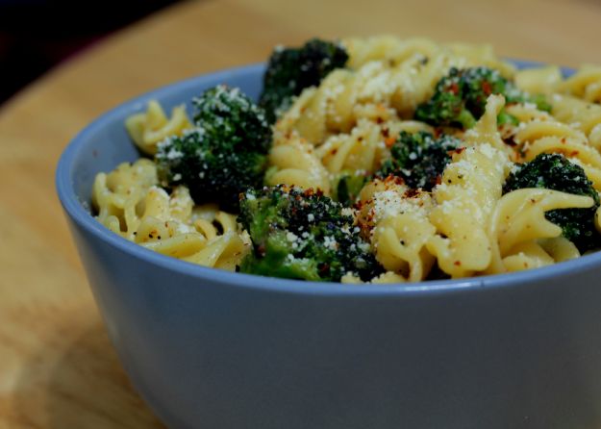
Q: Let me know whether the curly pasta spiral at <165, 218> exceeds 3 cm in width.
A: No
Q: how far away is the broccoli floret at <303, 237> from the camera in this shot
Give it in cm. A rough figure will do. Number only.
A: 29
